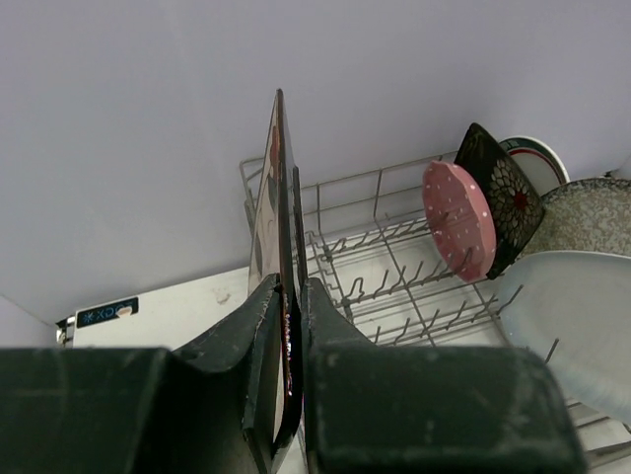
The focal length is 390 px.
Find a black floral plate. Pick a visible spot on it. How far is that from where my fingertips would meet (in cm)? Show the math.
Where the fingertips would meet: pixel (294, 284), depth ~ 14.9 cm
Black floral plate: pixel (514, 199), depth ~ 55.9 cm
Forward = object depth - fingertip depth = 55.9 - 14.9 = 41.0 cm
Right of the fingertips ~ 30.5 cm
Down from the fingertips ~ -7.6 cm
Distance = sqrt(forward**2 + right**2 + down**2) = sqrt(41.0**2 + 30.5**2 + (-7.6)**2) = 51.7 cm
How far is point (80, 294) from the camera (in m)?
0.671
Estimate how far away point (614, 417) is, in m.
0.446
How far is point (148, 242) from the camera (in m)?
0.619
